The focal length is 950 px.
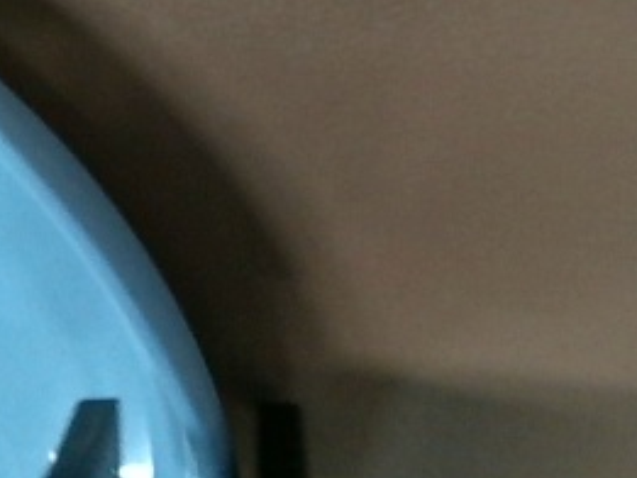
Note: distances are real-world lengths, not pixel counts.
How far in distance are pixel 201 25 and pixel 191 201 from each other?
0.030 meters

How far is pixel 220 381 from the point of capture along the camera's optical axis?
167 mm

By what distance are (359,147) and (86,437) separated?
61mm

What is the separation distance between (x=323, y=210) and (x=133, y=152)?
0.032 metres

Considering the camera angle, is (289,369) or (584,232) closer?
(584,232)

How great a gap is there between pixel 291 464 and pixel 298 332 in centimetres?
2.3

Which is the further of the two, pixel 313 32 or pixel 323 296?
pixel 323 296

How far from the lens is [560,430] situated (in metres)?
0.147

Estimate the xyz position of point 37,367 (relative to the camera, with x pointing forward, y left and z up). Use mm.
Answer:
(170, 50, -23)

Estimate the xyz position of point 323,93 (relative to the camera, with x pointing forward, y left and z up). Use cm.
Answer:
(13.2, -0.1, 2.1)

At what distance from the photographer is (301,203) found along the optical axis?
0.142 m

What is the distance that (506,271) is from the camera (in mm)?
137

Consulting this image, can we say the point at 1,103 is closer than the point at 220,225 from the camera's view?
Yes

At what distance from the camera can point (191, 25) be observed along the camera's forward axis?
0.439ft

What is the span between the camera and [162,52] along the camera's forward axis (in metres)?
0.138

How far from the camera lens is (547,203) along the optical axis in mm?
129

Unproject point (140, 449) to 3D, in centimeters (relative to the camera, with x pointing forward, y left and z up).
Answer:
(17.1, 3.2, -3.7)

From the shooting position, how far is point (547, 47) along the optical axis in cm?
11.8

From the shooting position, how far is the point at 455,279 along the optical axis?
14.0 centimetres

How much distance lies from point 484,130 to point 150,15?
0.051 metres

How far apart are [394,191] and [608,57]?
0.116 feet
